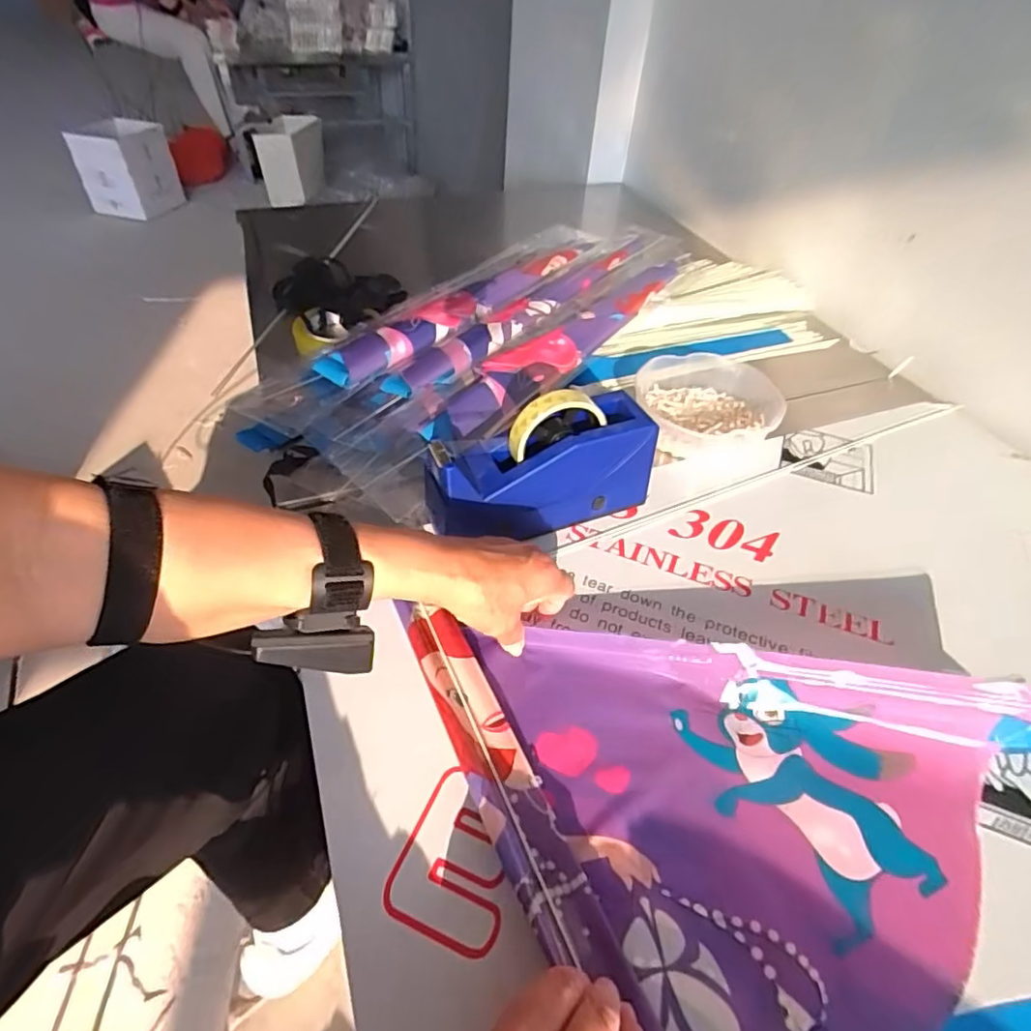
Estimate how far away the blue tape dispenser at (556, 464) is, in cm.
51.7
